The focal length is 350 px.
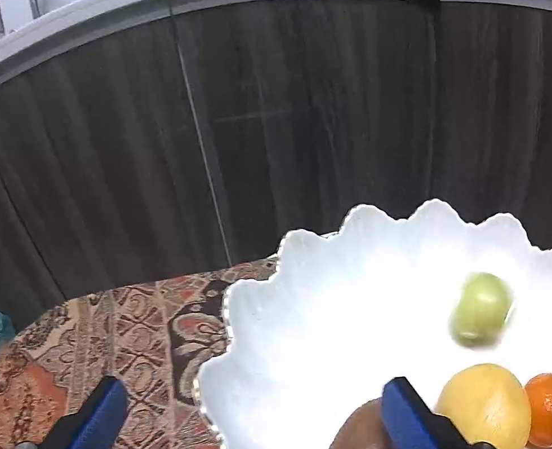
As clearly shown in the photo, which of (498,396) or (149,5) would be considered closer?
(498,396)

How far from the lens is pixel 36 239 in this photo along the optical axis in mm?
590

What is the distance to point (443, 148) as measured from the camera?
0.60 meters

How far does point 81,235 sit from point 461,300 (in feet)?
2.13

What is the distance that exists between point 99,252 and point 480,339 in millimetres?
664

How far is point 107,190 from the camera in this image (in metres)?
0.58

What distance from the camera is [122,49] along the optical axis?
46.4cm

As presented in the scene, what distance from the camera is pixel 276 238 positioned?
697 mm

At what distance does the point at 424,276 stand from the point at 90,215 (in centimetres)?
58.4

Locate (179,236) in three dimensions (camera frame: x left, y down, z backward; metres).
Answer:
(0.186, 0.020, -0.656)

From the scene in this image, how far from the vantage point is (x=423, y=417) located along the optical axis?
0.260 feet

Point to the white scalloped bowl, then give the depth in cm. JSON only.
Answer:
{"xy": [258, 307], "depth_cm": 20.7}

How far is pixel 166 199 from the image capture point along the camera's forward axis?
61.2 cm

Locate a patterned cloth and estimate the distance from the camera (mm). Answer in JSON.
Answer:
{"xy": [101, 353], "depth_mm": 246}

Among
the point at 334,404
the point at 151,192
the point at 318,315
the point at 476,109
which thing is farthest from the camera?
the point at 151,192

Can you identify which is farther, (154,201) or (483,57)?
(154,201)

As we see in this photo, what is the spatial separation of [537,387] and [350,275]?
0.505 ft

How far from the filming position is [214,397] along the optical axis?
14.7cm

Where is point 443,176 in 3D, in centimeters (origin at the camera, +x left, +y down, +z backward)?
(-32.5, -10.3, -62.1)
